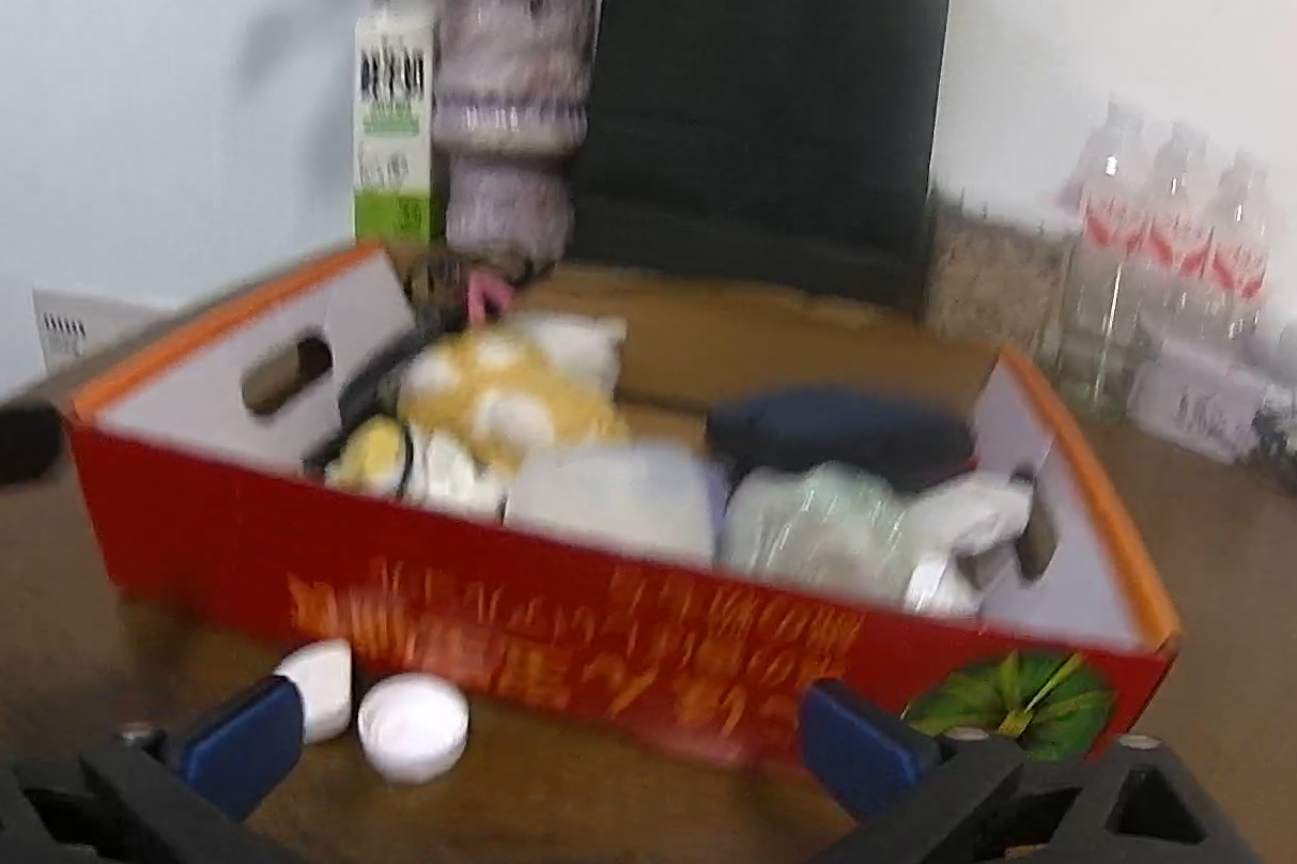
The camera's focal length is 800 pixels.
**Question:** To slide the red cardboard box at pixel 206,508 to the nearest side edge of the photo, which way should it move, left or right?
**Answer:** Left

**Question:** Suppose a cable pulls the yellow plush toy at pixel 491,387 and the white bottle cap at pixel 414,721 toward the lens at the same speed. Does the yellow plush toy arrive first?
**Answer:** No

**Question:** Imagine walking toward the camera from a point far beyond both objects along its line of sight. Which would you reach second, the white bottle cap at pixel 414,721 or the yellow plush toy?
**Answer:** The white bottle cap

